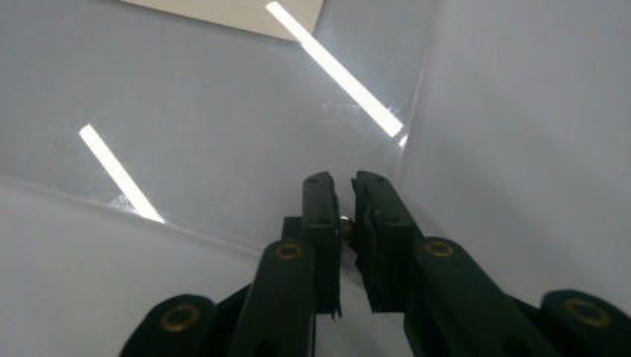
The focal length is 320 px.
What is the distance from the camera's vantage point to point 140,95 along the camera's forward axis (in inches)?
5.44

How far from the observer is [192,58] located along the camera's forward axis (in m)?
0.141

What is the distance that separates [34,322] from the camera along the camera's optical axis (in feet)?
0.394

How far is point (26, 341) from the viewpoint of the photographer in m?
0.119

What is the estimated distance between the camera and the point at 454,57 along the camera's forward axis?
0.136m

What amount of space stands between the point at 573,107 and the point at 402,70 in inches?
2.74

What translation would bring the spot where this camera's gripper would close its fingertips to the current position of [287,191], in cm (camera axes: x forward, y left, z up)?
(1.4, 1.9, 0.2)

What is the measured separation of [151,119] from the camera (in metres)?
0.136

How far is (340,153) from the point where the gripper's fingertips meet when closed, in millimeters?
23

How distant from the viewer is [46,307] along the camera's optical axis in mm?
121

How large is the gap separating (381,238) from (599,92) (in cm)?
12.3

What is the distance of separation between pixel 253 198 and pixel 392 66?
0.261 ft

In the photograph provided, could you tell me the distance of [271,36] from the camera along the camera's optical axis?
142 mm

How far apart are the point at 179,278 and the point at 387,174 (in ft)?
0.289

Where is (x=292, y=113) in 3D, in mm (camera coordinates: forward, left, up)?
(133, 9, 27)

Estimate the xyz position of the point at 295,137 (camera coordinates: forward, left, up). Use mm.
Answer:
(131, 8, 16)

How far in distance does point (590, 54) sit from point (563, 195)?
2.50 inches

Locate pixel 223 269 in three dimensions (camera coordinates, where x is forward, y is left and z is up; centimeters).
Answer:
(12.1, 3.4, -3.4)

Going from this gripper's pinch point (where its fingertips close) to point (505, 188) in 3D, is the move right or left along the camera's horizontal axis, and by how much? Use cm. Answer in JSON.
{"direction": "right", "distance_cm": 6.4}

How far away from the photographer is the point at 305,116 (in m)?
0.133

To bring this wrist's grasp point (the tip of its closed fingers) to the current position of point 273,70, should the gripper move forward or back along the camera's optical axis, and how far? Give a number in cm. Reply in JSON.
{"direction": "forward", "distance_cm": 2.6}

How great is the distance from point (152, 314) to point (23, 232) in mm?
113
